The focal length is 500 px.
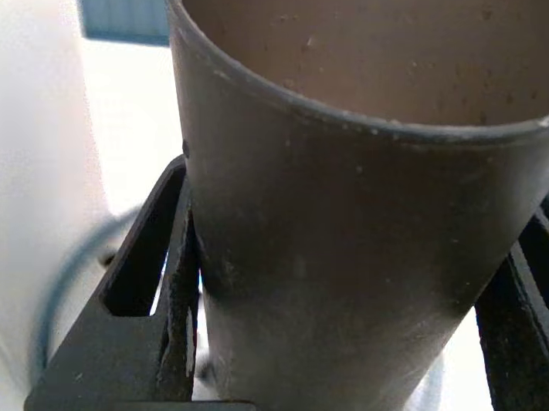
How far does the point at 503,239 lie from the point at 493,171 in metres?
0.027

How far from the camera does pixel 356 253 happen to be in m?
0.089

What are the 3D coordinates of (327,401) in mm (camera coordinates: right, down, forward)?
(14, 52, 135)

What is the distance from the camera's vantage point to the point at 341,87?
0.159 m

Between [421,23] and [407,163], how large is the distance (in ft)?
0.292

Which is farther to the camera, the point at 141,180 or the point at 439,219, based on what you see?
the point at 141,180

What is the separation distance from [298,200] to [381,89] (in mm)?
86

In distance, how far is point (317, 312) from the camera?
0.106 metres

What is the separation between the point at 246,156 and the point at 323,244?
2.1 centimetres

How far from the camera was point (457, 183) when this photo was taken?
75 millimetres

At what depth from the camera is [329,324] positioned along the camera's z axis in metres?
0.107

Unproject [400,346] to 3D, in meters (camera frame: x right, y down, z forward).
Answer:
(0.029, 0.032, 0.116)

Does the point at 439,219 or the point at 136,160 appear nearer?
the point at 439,219

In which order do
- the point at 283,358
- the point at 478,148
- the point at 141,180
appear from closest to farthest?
the point at 478,148, the point at 283,358, the point at 141,180

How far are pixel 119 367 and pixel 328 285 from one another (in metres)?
0.043

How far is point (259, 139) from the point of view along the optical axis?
0.260 feet

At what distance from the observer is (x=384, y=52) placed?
15.3 centimetres

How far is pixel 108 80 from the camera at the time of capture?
1.127ft

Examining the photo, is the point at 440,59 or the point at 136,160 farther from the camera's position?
the point at 136,160

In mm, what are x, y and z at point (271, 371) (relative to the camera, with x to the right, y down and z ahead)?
(-1, 43, 132)

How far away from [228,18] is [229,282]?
0.070 m

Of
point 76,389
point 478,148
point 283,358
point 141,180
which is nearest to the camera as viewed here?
point 478,148

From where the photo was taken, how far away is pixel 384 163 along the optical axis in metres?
0.073
